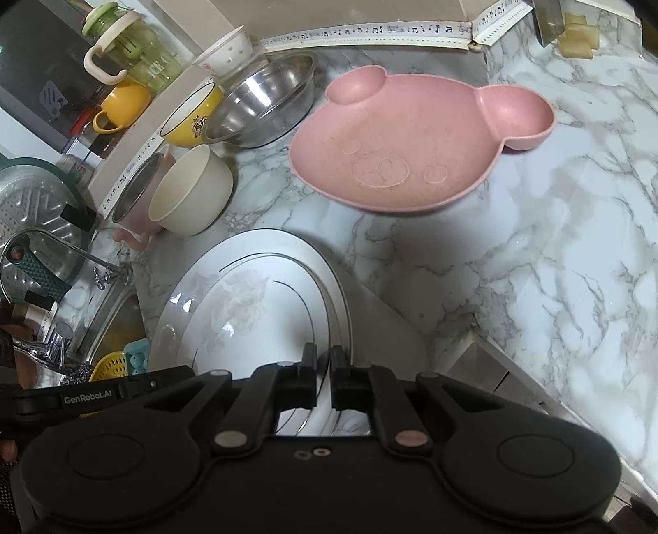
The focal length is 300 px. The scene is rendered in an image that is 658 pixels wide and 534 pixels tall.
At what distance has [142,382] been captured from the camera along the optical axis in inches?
6.36

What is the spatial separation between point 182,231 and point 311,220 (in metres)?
0.167

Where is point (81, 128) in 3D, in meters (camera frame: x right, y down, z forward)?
(-0.461, -0.289, 0.394)

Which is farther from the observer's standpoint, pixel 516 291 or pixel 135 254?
pixel 135 254

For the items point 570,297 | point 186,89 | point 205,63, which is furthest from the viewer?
point 186,89

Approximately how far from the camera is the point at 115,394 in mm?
146

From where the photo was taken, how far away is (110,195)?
485 millimetres

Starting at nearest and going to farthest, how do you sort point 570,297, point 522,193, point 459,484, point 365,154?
point 459,484
point 570,297
point 522,193
point 365,154

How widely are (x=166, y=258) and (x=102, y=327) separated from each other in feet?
0.854

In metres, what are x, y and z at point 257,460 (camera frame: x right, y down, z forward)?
(-0.013, 0.035, 0.051)

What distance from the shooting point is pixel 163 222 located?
0.308 m

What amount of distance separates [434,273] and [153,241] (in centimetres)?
41.1

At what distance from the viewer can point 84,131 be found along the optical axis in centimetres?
40.1

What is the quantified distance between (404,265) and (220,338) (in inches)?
5.46

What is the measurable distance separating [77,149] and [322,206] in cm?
59.7

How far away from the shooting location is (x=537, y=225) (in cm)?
16.3

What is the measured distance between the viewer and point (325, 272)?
171mm

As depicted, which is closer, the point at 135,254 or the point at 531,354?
the point at 531,354

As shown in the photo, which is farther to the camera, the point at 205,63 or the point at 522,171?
the point at 205,63

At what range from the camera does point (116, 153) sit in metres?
0.453

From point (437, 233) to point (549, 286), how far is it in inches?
3.32

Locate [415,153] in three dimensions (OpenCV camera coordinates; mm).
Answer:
(76, -105, 232)

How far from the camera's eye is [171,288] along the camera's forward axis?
0.335 m
